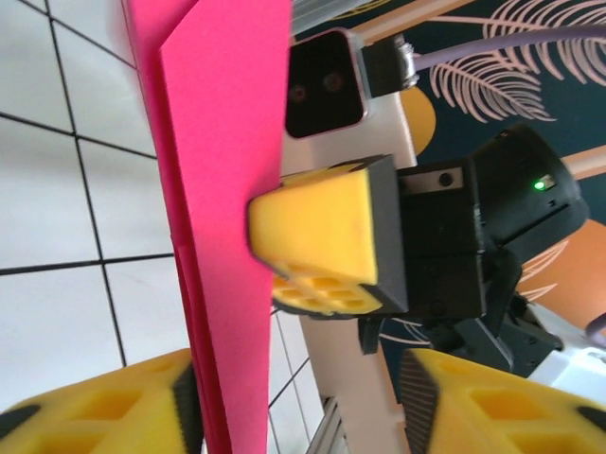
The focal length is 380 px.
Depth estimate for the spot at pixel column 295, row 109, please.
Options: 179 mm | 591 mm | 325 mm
179 mm
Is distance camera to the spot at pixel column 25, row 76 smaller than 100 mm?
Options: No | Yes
No
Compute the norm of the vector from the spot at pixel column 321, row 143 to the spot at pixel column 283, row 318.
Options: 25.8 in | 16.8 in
16.8 in
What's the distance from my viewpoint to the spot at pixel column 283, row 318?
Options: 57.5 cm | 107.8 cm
57.5 cm
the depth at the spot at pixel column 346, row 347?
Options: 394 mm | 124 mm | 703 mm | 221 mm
703 mm
